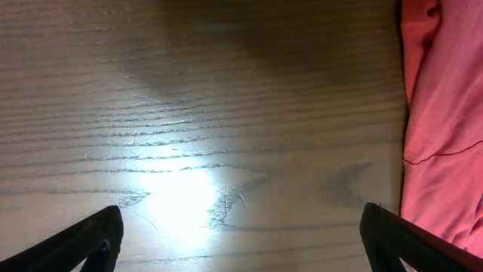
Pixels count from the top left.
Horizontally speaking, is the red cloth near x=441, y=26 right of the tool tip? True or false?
true
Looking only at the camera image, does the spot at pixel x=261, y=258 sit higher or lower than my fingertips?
lower
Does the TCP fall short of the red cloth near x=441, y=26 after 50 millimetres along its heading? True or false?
true
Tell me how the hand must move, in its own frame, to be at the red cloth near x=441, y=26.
right 112 millimetres, up 70 millimetres, forward 76 millimetres
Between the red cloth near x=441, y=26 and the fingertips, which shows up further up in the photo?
the red cloth near x=441, y=26
